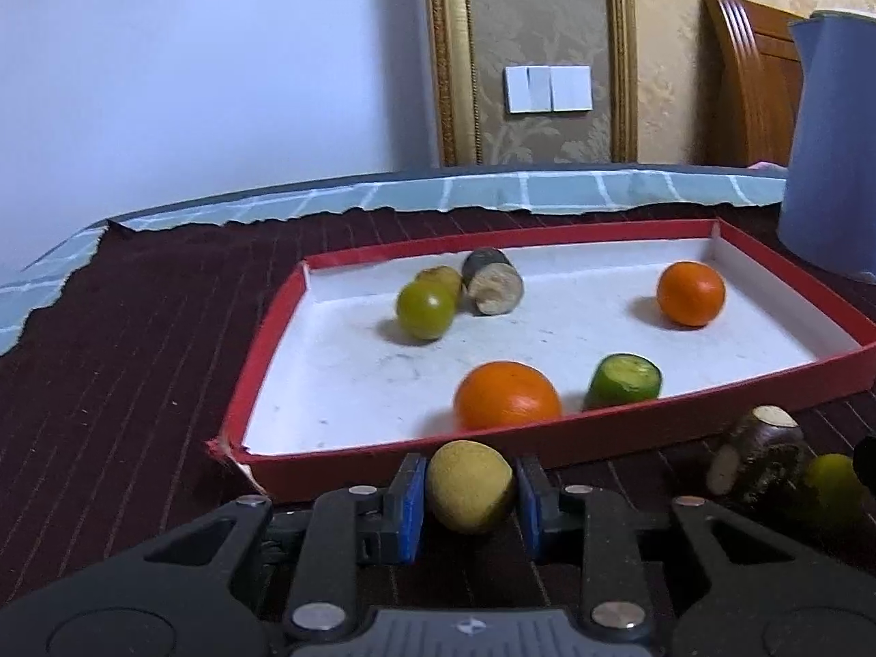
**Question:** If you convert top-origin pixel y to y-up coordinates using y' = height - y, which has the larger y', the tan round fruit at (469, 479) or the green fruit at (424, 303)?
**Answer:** the green fruit

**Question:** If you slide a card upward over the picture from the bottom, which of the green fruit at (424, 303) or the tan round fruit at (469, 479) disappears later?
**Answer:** the green fruit

